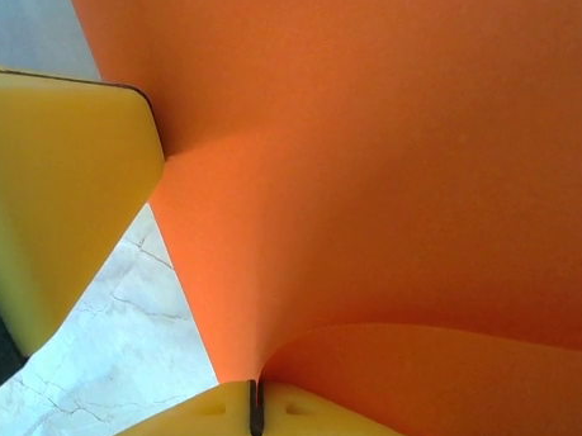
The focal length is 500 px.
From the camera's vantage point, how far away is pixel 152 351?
4.66 inches

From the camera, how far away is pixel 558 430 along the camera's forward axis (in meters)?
0.065

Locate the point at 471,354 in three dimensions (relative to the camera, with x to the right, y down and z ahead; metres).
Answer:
(0.024, 0.019, 0.069)

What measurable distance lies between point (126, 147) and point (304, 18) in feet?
0.104

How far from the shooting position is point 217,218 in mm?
88

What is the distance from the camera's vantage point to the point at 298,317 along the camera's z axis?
85 millimetres

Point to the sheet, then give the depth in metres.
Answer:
(421, 105), 0.063 metres

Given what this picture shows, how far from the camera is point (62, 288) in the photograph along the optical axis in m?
0.060

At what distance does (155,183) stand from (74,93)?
0.079 ft

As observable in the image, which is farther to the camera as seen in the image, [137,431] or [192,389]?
[192,389]

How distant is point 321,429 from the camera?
0.238ft

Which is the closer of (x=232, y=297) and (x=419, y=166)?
(x=419, y=166)

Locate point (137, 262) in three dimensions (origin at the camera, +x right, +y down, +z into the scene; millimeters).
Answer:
(-34, 10, 109)

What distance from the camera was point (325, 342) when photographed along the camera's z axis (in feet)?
0.270

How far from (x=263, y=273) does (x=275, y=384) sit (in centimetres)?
2.0

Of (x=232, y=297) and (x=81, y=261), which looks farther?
(x=232, y=297)

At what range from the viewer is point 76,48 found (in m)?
0.096
